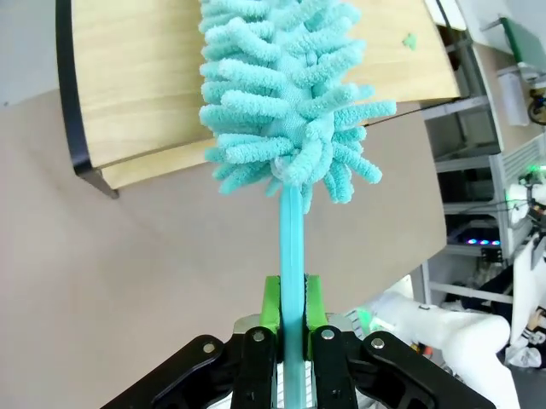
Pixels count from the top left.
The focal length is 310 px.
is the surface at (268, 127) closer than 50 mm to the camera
Nope.
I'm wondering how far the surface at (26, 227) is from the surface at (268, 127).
The straight-line distance between the surface at (268, 127) and the surface at (26, 227) is 491 mm.
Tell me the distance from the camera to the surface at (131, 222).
In this image, the depth of the surface at (131, 222) is roughly 470 mm.
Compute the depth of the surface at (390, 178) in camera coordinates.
Seen from the camera, the surface at (390, 178) lies at a depth of 730 mm.
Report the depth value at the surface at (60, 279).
Along the camera's viewing axis, the surface at (60, 279) is 413 mm out.
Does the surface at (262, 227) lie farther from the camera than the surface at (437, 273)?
Nope.
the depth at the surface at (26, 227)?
Looking through the camera, the surface at (26, 227) is about 383 mm away.
